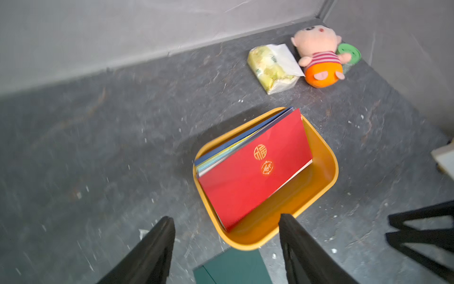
I need to center on the plastic packet at (274, 68). Shift left or right?
=> Right.
In the gripper frame, where vertically is the plastic packet at (274, 68) compared with the gripper's line of pointing? I need it in cm. Round it.
=> Up: 5 cm.
